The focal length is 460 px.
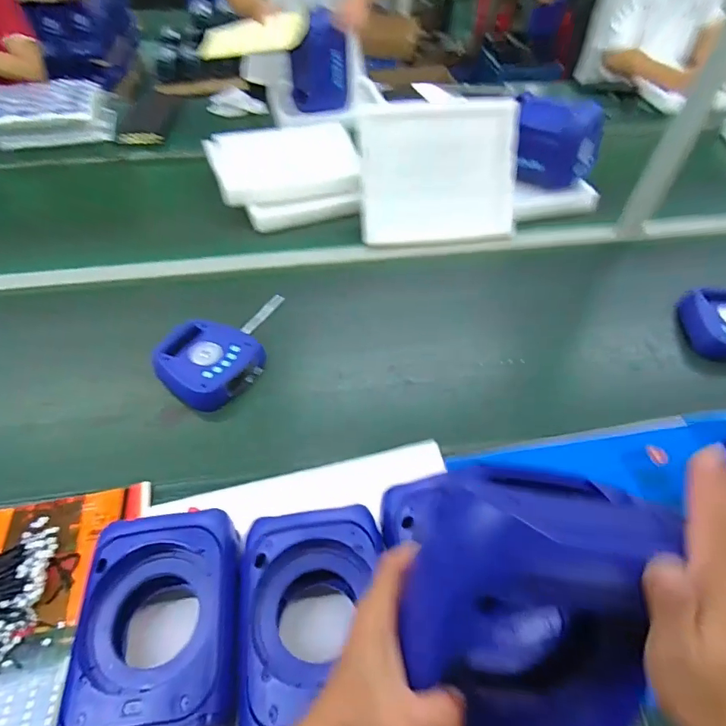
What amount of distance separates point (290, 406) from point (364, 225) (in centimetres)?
49.5

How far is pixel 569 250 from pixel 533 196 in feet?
0.693

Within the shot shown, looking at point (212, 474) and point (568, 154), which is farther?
point (568, 154)

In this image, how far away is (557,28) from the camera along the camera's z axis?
2259 millimetres

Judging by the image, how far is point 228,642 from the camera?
19.51 inches

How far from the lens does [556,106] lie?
1.061 meters

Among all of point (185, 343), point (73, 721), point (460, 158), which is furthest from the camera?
point (460, 158)

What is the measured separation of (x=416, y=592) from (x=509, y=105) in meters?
0.985

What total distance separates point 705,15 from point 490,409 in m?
1.534

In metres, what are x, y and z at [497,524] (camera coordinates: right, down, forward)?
(0.076, 0.091, 0.258)

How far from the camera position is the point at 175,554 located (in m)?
0.545

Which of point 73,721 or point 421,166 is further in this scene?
point 421,166

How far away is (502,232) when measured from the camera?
106.1cm

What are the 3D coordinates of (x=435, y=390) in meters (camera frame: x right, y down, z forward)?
(0.133, 0.051, 0.842)

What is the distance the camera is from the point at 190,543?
21.61 inches

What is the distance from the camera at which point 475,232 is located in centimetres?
107.4

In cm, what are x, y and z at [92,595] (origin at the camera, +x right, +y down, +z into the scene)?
(-30.2, 25.9, 51.3)

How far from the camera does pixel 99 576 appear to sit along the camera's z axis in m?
0.522

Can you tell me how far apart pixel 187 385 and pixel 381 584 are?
1.811ft

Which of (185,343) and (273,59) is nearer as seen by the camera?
(185,343)

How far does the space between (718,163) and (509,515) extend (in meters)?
1.676

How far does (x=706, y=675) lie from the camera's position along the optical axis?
231 mm

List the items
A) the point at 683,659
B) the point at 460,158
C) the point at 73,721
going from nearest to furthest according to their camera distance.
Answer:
the point at 683,659
the point at 73,721
the point at 460,158
